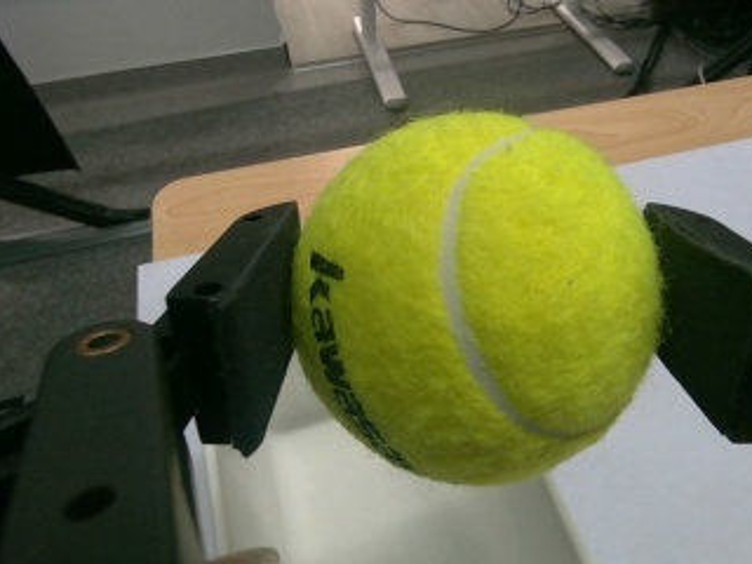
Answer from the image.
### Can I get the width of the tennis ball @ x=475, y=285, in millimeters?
Around 66mm

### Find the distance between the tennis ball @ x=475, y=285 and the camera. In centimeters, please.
Around 7.5cm

